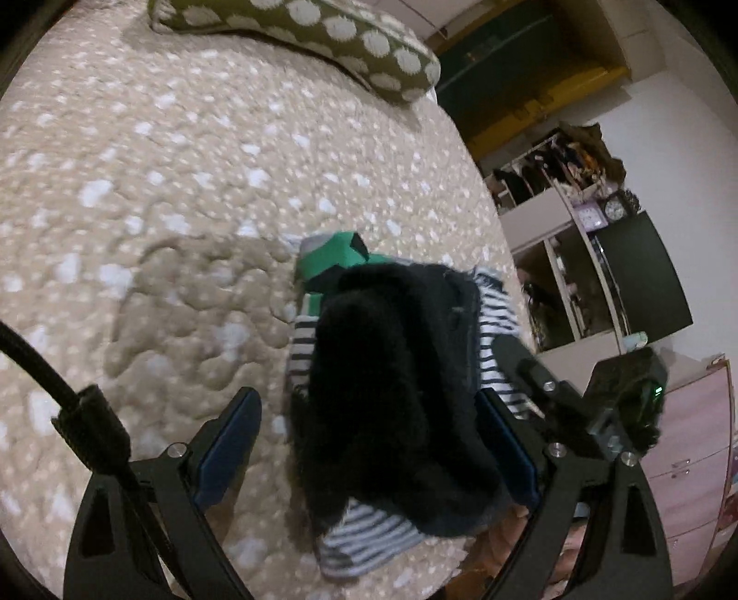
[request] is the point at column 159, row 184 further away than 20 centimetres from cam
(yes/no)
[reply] No.
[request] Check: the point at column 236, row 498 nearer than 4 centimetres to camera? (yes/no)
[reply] No.
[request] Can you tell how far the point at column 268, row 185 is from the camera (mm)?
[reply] 150 millimetres.
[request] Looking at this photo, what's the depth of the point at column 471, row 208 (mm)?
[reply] 328 millimetres.
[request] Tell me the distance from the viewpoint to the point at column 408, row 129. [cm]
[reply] 32.2 centimetres.
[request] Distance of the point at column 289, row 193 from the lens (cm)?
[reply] 15.9 centimetres.
